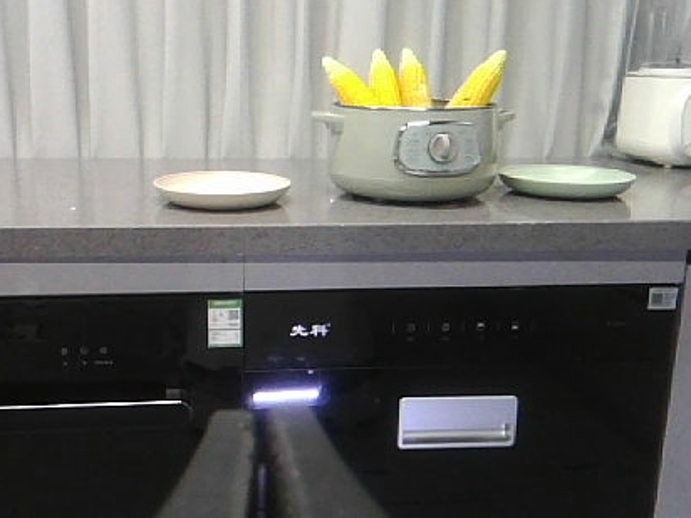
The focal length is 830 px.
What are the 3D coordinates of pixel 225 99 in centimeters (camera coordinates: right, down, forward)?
(-22.9, -30.8, 158.7)

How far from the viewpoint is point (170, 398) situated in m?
1.051

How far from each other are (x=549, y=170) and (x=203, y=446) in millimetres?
1342

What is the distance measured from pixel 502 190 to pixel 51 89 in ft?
2.796

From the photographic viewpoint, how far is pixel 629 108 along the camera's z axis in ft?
5.385

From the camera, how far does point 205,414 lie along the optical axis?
1.082 meters

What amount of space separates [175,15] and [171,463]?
33.78 inches

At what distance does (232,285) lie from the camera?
3.425ft

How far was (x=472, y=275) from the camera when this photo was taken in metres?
1.101

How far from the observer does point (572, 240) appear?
3.619ft

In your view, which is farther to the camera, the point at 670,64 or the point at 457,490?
the point at 670,64

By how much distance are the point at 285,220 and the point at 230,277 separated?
10.3cm

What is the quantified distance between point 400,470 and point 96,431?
414mm

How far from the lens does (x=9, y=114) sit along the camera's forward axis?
1540 mm

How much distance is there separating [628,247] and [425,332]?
281 millimetres

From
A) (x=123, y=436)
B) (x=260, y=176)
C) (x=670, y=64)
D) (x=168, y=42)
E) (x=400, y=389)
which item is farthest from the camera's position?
(x=670, y=64)

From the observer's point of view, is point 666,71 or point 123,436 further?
point 666,71

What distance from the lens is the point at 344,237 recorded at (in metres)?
1.047

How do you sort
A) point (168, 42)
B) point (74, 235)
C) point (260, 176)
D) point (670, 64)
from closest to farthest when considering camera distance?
point (74, 235) < point (260, 176) < point (168, 42) < point (670, 64)

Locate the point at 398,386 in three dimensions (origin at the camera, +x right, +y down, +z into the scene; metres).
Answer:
(0.071, 0.170, 1.124)

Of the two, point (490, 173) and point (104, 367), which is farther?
point (490, 173)

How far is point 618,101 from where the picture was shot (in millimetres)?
1714

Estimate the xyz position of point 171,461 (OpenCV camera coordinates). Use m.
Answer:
(-0.227, 0.267, 1.078)
